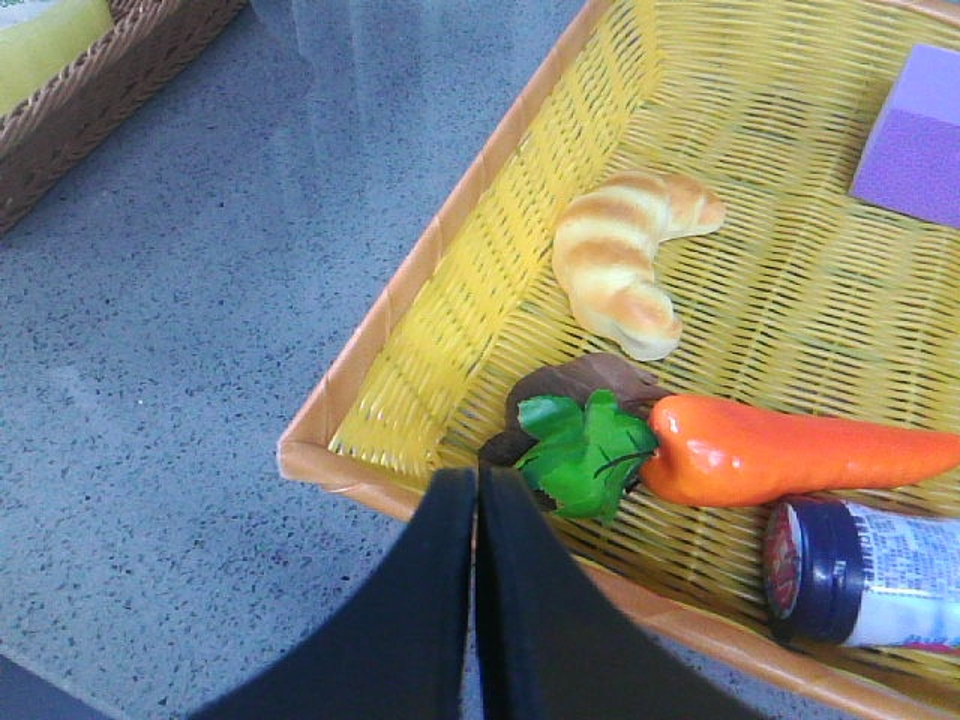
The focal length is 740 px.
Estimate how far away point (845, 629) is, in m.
0.239
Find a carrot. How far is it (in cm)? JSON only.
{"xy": [728, 453], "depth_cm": 26.2}
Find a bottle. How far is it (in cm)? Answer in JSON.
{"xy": [855, 573], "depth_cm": 23.8}
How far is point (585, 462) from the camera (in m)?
0.242
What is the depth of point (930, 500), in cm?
29.8
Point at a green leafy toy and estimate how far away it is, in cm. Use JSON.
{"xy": [588, 453], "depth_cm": 24.3}
